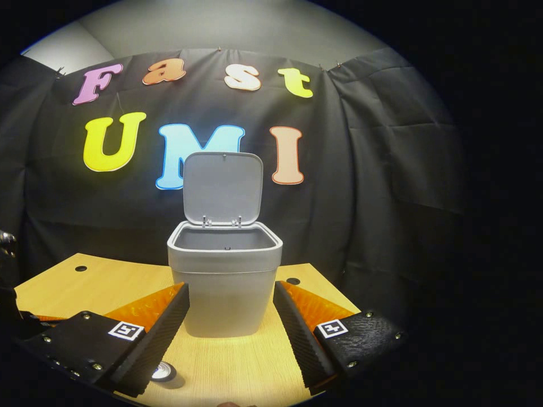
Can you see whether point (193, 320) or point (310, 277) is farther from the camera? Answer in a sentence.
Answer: Point (310, 277) is further.
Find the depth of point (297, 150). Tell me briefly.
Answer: Around 78.1 cm.
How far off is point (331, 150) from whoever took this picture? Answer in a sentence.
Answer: It's about 83.8 cm away.
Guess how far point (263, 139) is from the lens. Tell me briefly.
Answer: Roughly 71.2 cm from the viewpoint.
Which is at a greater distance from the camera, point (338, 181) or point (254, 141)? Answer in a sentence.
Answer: Point (338, 181) sits farther back.
